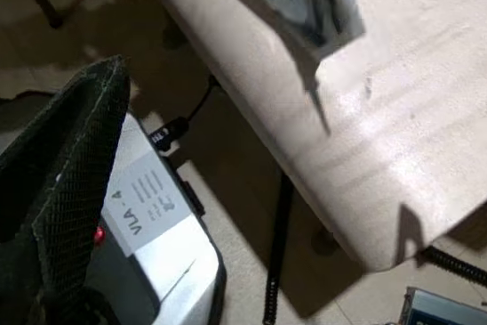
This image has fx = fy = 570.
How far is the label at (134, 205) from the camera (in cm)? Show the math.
Real size ≈ 9.9 cm
Edge pixels: (106, 224), (172, 182)
Size in pixels = sqrt((172 - 106)^2 + (224 - 182)^2) = 78 px
Distance from the camera = focal length * real size / size in pixels = 570 * 9.9 / 78 = 72.3 cm
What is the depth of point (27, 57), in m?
1.067
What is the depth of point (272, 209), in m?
1.002
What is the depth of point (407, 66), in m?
0.264
